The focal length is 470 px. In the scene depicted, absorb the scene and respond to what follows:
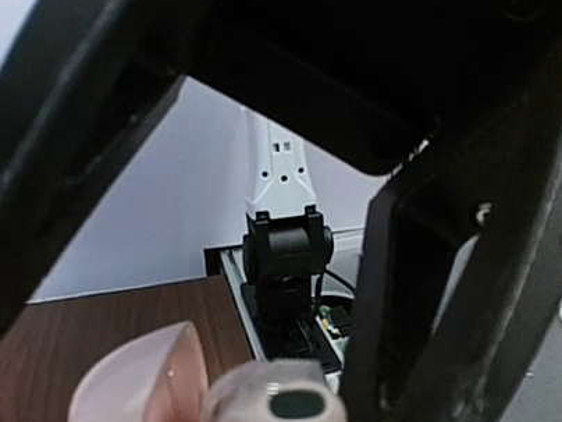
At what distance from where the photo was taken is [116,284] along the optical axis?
25.97 inches

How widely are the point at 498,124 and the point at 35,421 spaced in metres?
0.473

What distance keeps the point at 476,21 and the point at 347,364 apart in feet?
0.196

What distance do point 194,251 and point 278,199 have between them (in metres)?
0.295

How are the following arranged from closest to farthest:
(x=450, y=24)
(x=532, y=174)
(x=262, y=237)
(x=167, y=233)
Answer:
(x=532, y=174) → (x=450, y=24) → (x=262, y=237) → (x=167, y=233)

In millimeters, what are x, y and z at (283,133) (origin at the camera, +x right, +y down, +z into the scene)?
(2, -72, 428)

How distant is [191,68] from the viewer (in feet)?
0.329

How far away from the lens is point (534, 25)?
6.4 cm

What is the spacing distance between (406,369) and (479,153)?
37mm

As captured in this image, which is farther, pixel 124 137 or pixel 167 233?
pixel 167 233

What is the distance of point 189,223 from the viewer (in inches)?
26.57

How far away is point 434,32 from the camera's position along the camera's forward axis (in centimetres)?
7.6

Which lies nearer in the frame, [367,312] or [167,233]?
[367,312]

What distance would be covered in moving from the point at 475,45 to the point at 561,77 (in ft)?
0.079

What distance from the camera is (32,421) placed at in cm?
38.4

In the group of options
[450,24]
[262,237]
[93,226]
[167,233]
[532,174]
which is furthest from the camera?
[167,233]

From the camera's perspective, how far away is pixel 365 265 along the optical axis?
8.7cm

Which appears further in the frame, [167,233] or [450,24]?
[167,233]

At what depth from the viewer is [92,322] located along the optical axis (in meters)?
0.547

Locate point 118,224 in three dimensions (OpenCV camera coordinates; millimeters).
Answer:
(-230, 19, 638)

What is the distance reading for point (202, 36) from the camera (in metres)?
0.091

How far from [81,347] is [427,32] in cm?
53.1

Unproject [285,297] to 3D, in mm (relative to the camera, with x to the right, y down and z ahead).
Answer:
(5, 91, 487)
